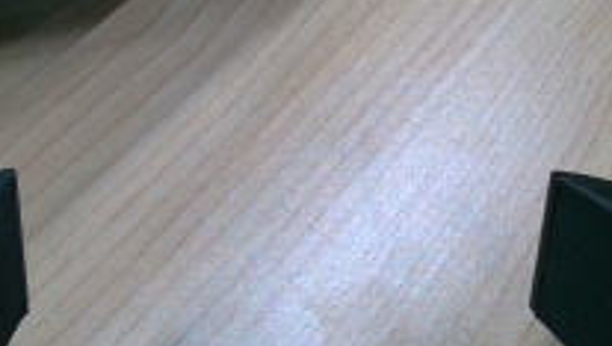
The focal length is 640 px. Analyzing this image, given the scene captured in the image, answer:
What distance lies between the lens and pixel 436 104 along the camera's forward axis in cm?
15.5

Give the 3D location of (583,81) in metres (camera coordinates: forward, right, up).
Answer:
(0.156, 0.063, 0.021)

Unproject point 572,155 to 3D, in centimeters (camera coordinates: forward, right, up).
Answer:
(14.5, 5.6, 0.4)

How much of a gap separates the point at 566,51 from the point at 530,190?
1.61 inches

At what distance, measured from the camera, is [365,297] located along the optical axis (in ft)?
0.428

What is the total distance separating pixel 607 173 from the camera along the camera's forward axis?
0.466 feet

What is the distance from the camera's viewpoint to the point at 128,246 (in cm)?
14.0

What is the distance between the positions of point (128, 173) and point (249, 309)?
4.7 cm

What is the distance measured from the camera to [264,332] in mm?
127

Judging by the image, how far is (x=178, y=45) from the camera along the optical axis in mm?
174

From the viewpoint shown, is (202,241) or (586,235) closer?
(586,235)

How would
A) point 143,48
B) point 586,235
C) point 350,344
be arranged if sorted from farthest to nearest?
1. point 143,48
2. point 350,344
3. point 586,235

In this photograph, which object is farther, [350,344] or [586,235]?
[350,344]

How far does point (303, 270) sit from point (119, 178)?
5.0 centimetres

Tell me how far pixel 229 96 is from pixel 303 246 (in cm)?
4.7

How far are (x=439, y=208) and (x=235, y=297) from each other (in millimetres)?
47

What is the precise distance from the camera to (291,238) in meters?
0.139

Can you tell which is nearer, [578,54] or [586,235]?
[586,235]

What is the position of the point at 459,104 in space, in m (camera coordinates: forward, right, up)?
(0.155, 0.035, 0.016)

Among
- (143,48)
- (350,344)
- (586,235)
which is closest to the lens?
(586,235)

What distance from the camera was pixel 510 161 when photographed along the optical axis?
0.145m

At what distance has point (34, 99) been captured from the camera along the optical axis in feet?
0.552
